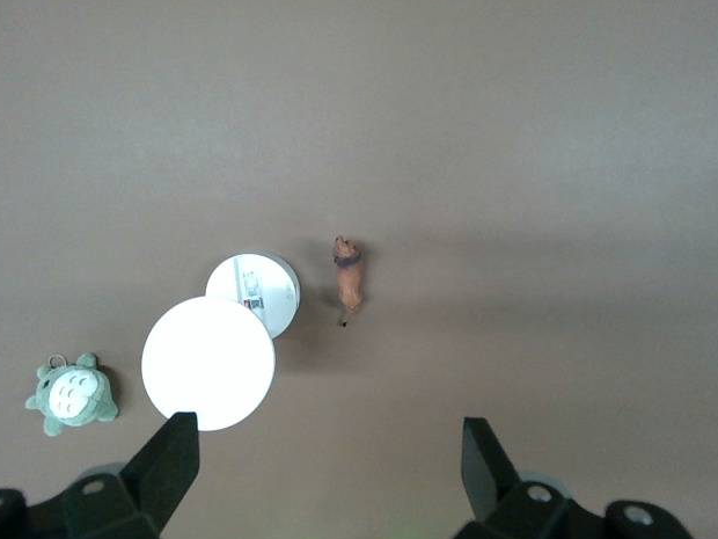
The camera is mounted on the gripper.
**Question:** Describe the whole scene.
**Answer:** A plain greyish-beige surface is seen from above, with two black gripper fingers reaching in at the bottom. Two white round objects overlap near the middle left, with a green plush toy with a metal ring to their left. A small brown animal figurine with a dark band around its neck lies to their right.

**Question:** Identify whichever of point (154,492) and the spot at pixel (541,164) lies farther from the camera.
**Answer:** spot at pixel (541,164)

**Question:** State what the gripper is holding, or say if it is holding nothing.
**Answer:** Nothing

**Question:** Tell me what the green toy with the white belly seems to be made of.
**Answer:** It seems to be made of soft, plush fabric.

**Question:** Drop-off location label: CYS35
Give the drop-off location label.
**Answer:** CYS35

